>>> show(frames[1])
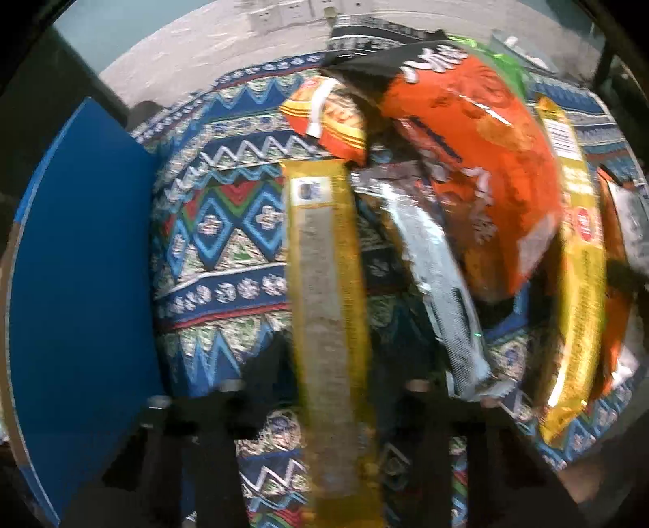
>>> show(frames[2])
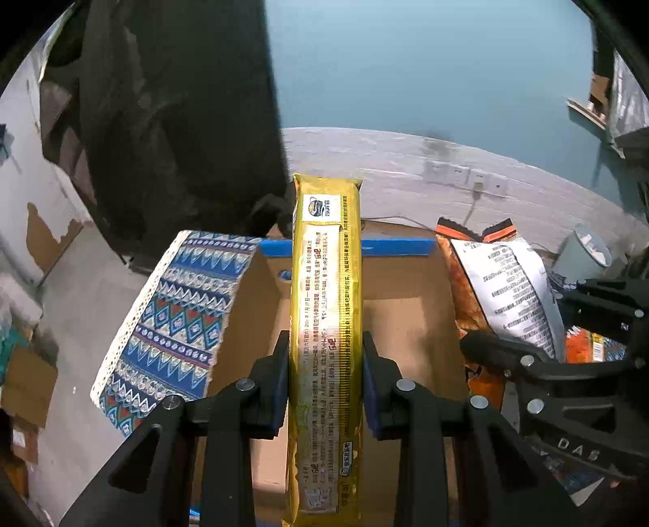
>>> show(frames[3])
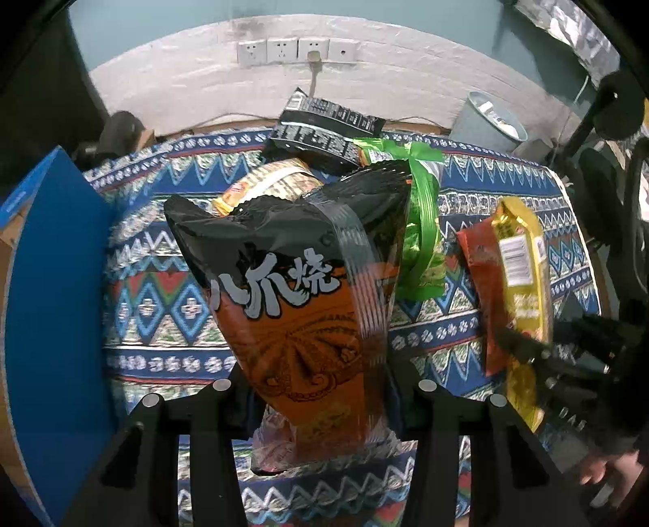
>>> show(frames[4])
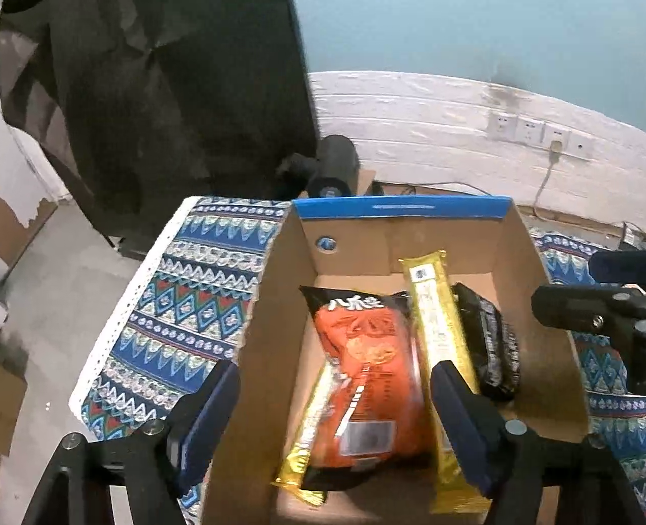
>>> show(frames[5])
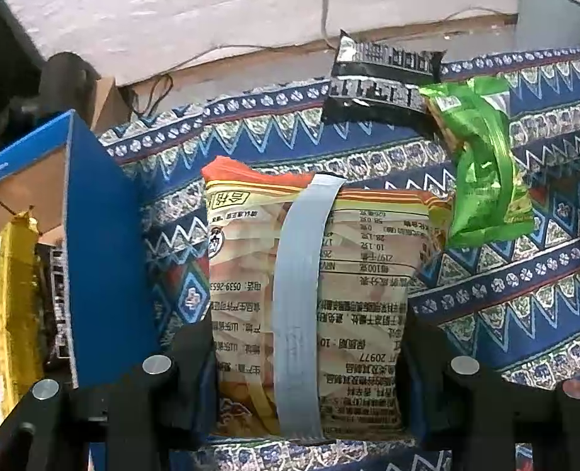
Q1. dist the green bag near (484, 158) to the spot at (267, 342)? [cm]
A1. 23.2

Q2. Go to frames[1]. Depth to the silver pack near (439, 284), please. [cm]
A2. 11.0

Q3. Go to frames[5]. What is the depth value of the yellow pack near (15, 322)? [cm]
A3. 20.6

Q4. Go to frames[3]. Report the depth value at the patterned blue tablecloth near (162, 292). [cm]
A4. 16.1

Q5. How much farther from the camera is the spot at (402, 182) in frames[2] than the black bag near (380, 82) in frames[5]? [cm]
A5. 53.5

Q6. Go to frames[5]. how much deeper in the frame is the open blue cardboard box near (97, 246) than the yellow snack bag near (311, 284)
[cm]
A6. 14.3

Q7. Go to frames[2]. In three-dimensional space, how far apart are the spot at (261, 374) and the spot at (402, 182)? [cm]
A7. 88.8

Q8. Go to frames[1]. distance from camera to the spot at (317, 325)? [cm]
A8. 10.1

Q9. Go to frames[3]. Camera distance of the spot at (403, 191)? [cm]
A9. 8.1

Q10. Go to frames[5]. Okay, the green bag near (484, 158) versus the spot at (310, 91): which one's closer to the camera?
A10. green bag near (484, 158)

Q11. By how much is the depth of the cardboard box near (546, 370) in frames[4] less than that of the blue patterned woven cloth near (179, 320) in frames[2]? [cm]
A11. 16.8

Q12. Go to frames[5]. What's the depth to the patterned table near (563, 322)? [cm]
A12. 24.2

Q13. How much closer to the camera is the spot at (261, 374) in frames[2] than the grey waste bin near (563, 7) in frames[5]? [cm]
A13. 47.2

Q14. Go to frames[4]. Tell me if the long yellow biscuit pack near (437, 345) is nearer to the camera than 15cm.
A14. no

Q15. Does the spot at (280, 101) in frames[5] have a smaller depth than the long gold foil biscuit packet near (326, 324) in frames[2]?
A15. no

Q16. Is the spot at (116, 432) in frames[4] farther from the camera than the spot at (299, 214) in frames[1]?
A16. yes

